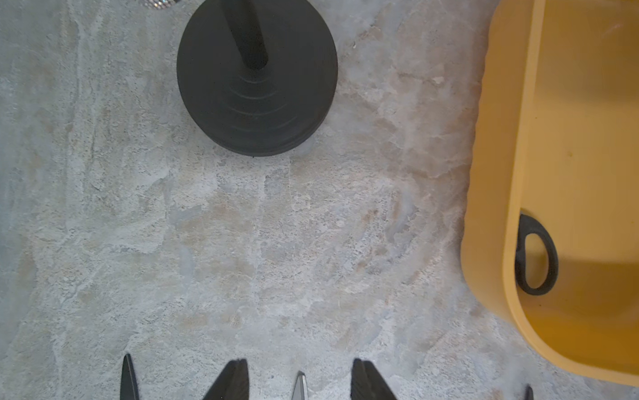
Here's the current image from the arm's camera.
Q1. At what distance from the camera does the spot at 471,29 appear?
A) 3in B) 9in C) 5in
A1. B

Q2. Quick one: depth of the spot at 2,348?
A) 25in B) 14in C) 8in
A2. C

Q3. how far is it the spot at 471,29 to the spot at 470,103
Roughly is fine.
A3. 2in.

